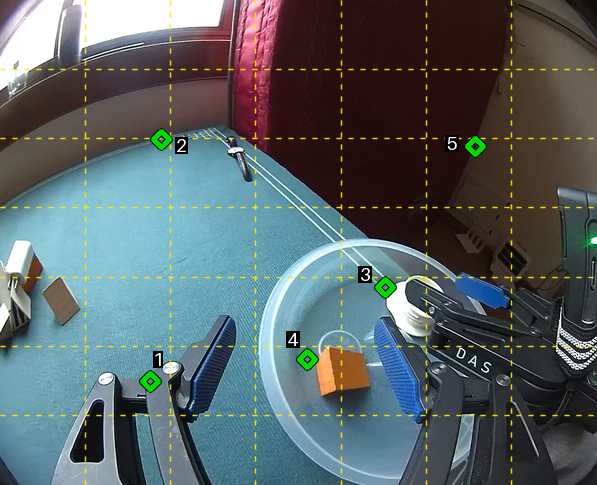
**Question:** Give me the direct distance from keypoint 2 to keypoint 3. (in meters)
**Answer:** Around 0.531 m

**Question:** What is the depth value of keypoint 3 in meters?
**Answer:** Around 0.244 m

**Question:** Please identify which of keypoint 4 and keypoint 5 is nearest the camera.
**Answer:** Keypoint 4

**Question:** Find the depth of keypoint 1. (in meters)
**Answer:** Around 0.060 m

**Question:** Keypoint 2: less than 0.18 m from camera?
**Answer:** No

